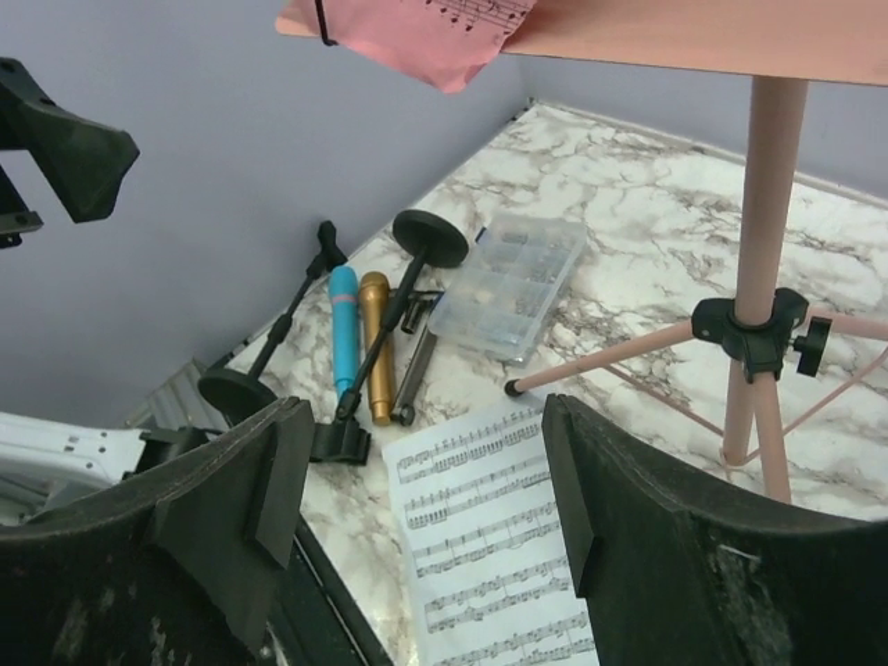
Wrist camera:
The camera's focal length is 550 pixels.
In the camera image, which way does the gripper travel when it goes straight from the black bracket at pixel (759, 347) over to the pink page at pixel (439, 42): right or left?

left

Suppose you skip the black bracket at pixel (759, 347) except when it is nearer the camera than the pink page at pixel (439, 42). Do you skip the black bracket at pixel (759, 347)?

yes

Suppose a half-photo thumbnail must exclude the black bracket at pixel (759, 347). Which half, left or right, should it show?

left

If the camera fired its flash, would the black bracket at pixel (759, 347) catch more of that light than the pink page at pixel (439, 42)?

no

